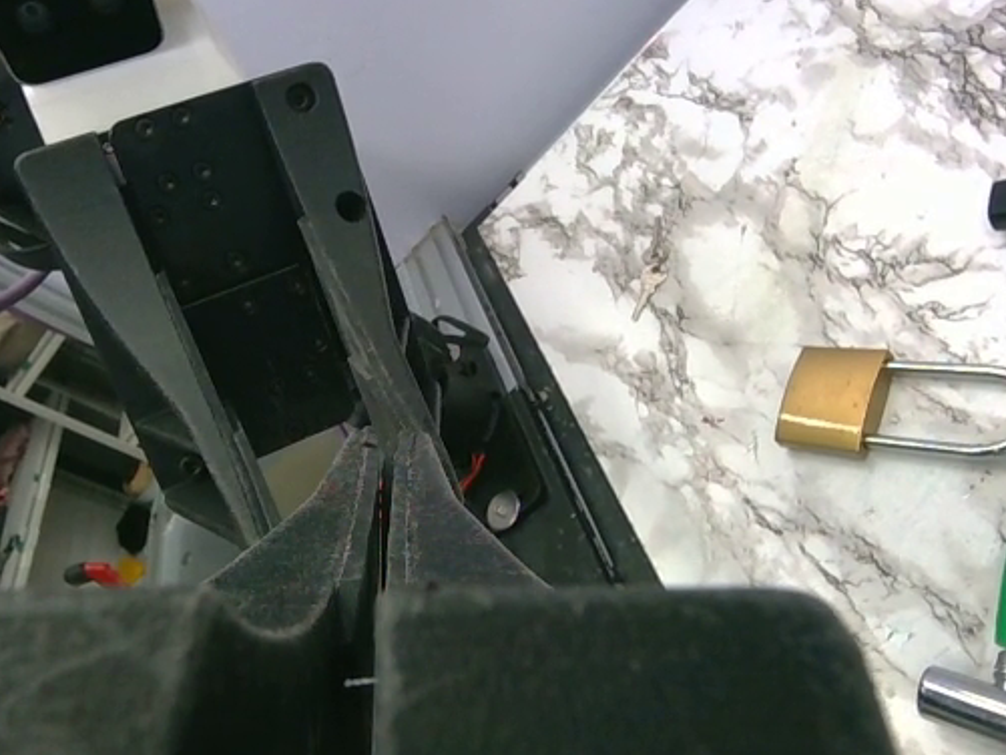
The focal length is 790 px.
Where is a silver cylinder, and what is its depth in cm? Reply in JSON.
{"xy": [970, 703], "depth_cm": 29.3}
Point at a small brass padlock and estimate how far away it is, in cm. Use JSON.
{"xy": [836, 392], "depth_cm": 39.9}
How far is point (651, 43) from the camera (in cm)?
70.6
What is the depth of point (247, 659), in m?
0.04
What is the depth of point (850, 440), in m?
0.38
